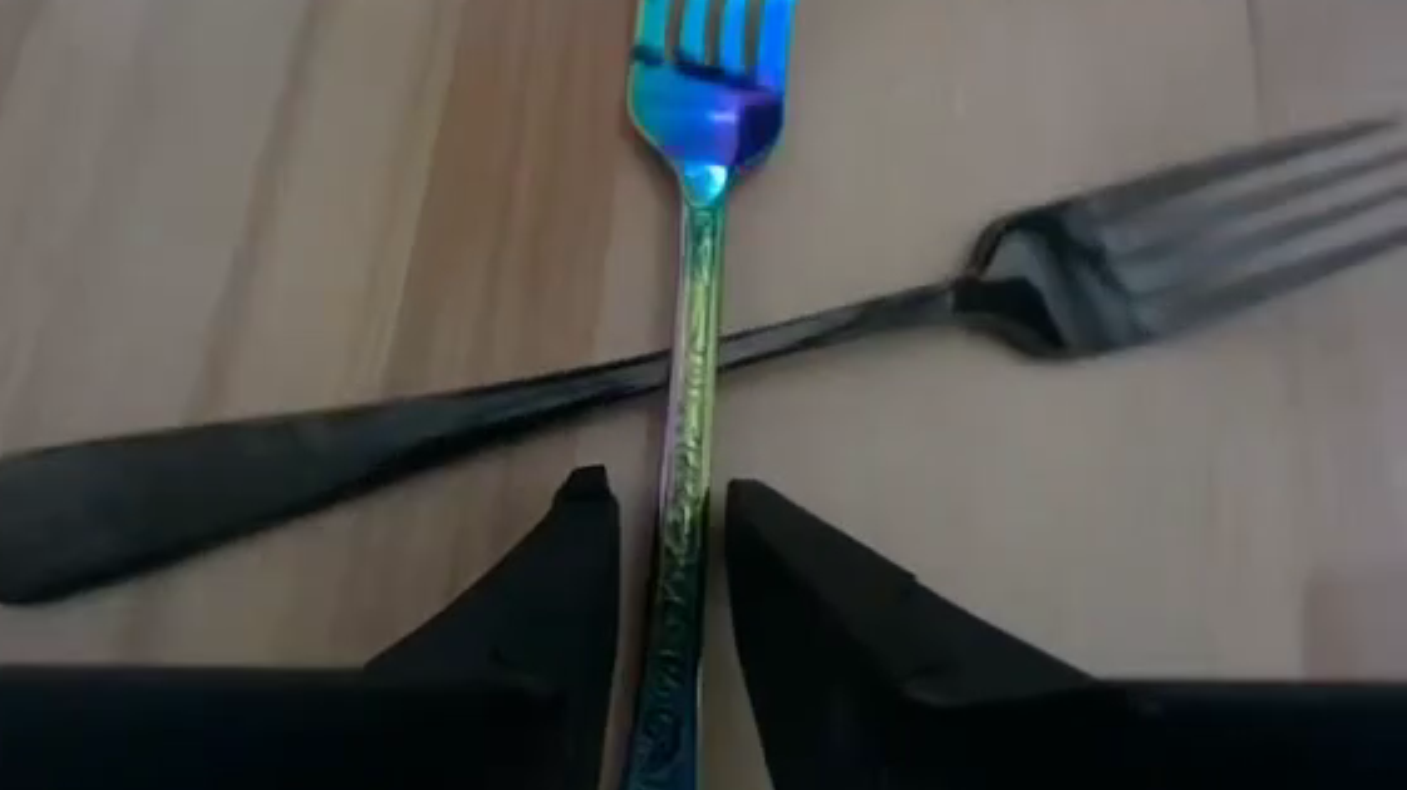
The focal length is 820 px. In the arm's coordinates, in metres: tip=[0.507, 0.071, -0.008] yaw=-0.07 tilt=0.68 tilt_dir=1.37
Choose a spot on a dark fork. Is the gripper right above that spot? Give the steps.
Dark fork: pixel (553, 402)
Spot straight below the gripper: (685, 526)
Offset right in the image ≈ -0.018 m
Offset up in the image ≈ 0.014 m
Image right, in the arm's axes = (cos(yaw), sin(yaw)) = (cos(-0.07), sin(-0.07)) = (0.998, -0.070)
Image up, in the arm's axes = (-sin(yaw), cos(yaw)) = (0.070, 0.998)
Move = offset right * image right + offset up * image up = -0.018 * (0.998, -0.070) + 0.014 * (0.070, 0.998) = (-0.017, 0.015) m
Target = tip + move = (0.507, 0.071) + (-0.017, 0.015) = (0.490, 0.086) m
Length of the move = sqrt((-0.017)^2 + 0.015^2) = 0.023 m
Lined up (within 0.02 m)? 0.023 >= 0.02, so no
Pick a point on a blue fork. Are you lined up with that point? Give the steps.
Blue fork: pixel (685, 302)
Spot straight below the gripper: (685, 526)
Offset right in the image ≈ -0.002 m
Offset up in the image ≈ 0.026 m
Image right, in the arm's axes = (cos(yaw), sin(yaw)) = (cos(-0.07), sin(-0.07)) = (0.998, -0.070)
Image up, in the arm's axes = (-sin(yaw), cos(yaw)) = (0.070, 0.998)
Move = offset right * image right + offset up * image up = -0.002 * (0.998, -0.070) + 0.026 * (0.070, 0.998) = (0.000, 0.026) m
Target = tip + move = (0.507, 0.071) + (0.000, 0.026) = (0.507, 0.097) m
Length of the move = sqrt(0.000^2 + 0.026^2) = 0.026 m
Lined up (within 0.02 m)? 0.026 >= 0.02, so no
